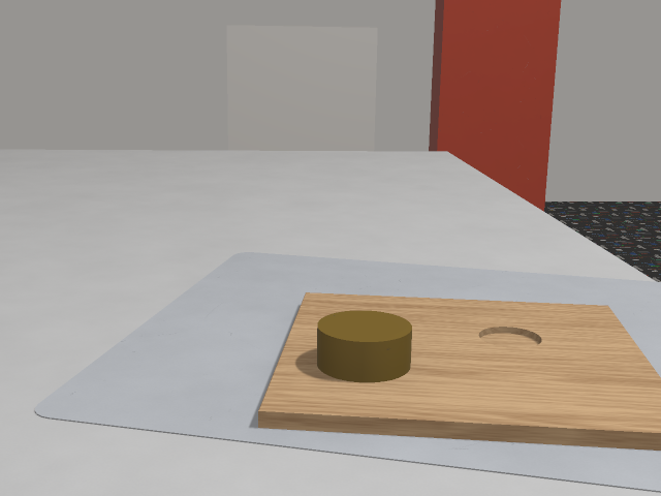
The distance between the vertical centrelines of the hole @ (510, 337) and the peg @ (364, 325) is 9.0 cm.
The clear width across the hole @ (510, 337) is 3.3 cm.
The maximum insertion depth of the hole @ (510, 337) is 0.4 cm.
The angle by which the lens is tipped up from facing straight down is 76 degrees.
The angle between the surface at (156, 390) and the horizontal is 0 degrees.
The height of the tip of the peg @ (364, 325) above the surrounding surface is 2.0 cm.
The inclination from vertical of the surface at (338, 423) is 0 degrees.
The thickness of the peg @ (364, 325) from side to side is 4.6 cm.
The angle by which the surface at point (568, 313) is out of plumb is 90 degrees.
